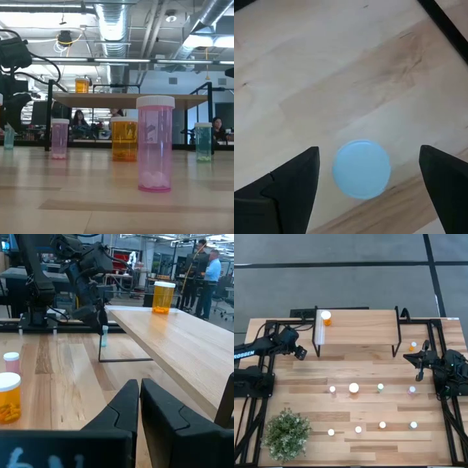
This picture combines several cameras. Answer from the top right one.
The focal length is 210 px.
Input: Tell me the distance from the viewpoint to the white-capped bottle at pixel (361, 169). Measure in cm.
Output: Around 9.1 cm.
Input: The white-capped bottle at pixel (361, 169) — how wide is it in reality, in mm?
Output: Around 26 mm.
